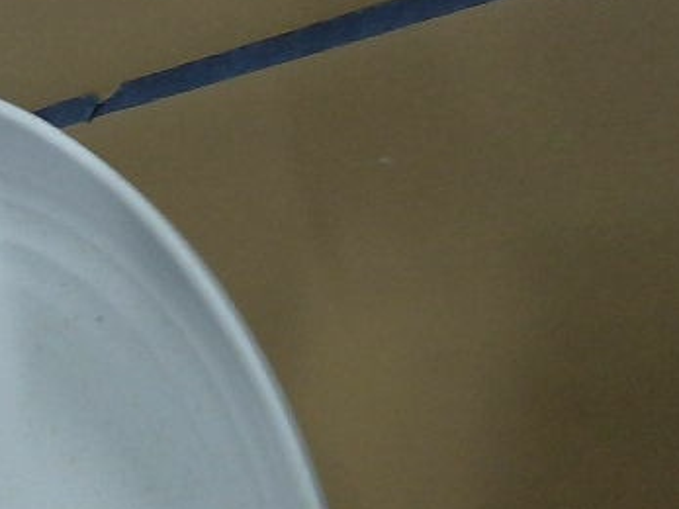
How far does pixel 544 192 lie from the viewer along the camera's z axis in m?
0.281

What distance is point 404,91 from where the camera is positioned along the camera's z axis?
29.2 cm

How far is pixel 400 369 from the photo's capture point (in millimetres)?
302

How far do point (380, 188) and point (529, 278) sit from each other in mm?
55

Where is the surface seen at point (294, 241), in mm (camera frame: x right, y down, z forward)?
(-15, -4, 310)

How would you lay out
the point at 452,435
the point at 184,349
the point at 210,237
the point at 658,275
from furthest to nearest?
the point at 210,237, the point at 452,435, the point at 658,275, the point at 184,349

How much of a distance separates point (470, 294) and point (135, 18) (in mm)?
154

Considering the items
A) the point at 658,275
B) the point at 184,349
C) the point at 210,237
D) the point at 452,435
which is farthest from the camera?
the point at 210,237

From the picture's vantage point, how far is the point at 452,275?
29.3cm

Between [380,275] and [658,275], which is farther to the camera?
[380,275]

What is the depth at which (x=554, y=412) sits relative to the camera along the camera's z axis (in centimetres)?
28.7

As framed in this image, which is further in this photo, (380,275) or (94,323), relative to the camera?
(380,275)

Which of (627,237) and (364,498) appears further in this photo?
(364,498)

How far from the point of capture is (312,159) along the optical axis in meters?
0.305

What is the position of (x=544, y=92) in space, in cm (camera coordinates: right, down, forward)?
(6.2, -4.9, 27.8)

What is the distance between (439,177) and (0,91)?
176mm

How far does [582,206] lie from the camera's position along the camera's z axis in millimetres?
278

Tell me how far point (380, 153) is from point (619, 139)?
0.073m

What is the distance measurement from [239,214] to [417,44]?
84mm

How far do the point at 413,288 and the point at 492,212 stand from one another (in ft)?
0.117

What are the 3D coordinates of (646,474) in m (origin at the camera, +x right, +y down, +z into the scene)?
(0.090, 0.065, 0.280)

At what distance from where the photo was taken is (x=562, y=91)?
0.905ft

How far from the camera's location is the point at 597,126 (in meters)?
0.274
